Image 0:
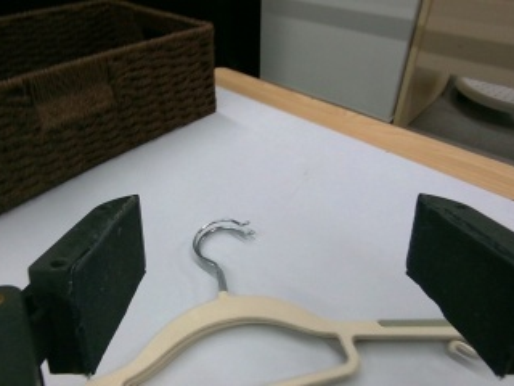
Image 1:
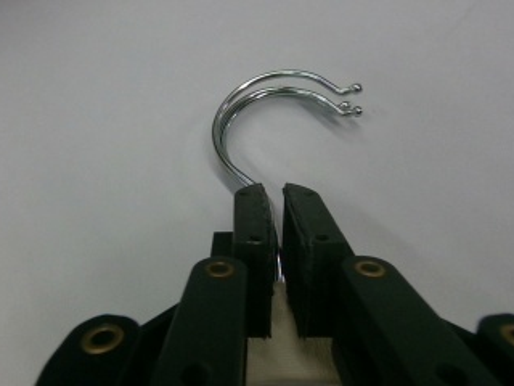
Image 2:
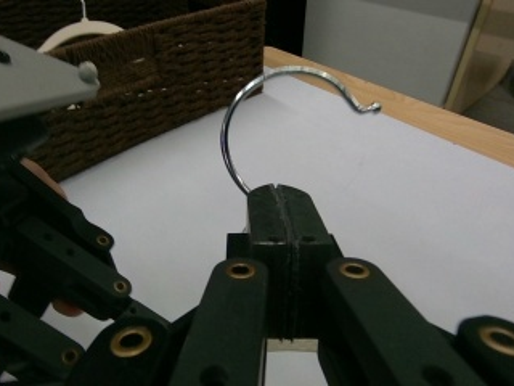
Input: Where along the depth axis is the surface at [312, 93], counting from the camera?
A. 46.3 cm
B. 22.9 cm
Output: A
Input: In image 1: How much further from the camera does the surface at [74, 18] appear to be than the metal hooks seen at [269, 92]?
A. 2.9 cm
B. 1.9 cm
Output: A
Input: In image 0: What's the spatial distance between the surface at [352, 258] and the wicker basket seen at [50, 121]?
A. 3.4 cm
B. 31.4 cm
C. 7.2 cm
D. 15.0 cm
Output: B
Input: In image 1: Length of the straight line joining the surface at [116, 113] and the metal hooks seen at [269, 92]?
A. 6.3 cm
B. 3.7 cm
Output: A
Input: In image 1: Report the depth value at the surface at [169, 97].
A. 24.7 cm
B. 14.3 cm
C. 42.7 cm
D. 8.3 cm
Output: B
